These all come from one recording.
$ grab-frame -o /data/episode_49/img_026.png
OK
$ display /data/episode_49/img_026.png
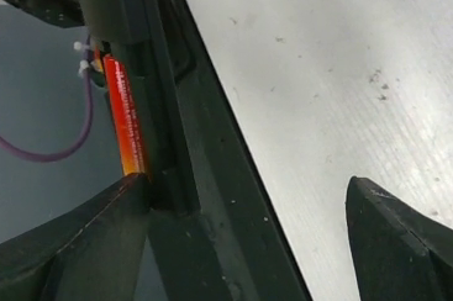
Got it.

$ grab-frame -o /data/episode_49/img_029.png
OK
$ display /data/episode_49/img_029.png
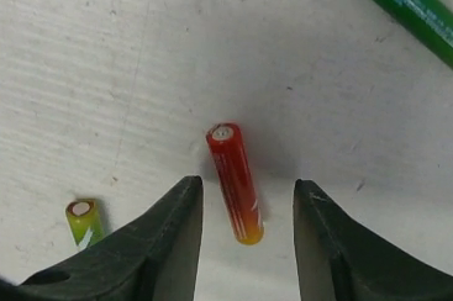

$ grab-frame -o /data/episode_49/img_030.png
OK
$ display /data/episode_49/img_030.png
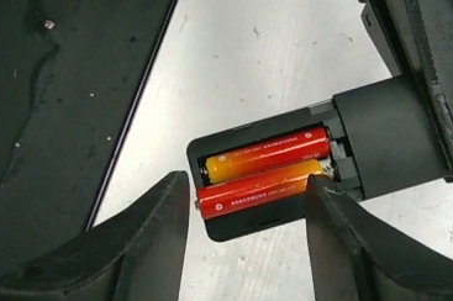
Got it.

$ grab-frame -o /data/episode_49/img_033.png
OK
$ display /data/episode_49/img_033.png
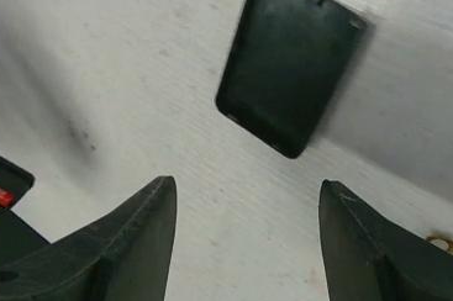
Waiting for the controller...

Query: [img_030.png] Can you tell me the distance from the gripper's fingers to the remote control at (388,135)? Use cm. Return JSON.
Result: {"answer_cm": 5.2}
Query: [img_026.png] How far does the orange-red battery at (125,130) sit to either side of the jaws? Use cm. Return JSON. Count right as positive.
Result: {"right_cm": -3.5}
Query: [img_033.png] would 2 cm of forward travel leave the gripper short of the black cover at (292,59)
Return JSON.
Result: {"answer": true}
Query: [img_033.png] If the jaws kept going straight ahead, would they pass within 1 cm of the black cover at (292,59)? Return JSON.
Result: {"answer": false}
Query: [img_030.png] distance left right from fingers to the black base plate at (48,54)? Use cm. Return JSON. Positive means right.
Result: {"right_cm": -14.7}
